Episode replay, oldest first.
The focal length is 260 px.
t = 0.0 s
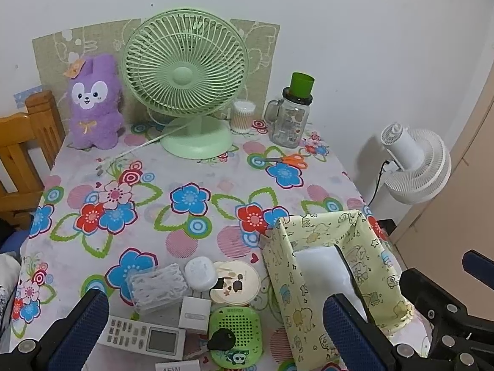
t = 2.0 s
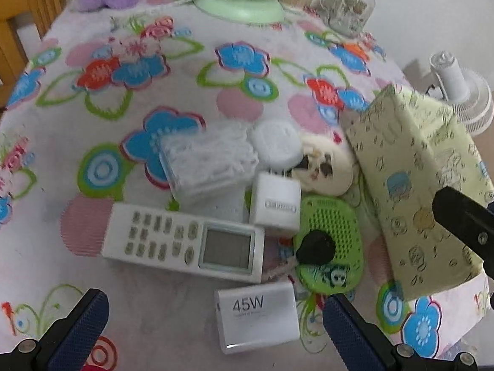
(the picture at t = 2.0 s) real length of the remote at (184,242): 12.2 centimetres
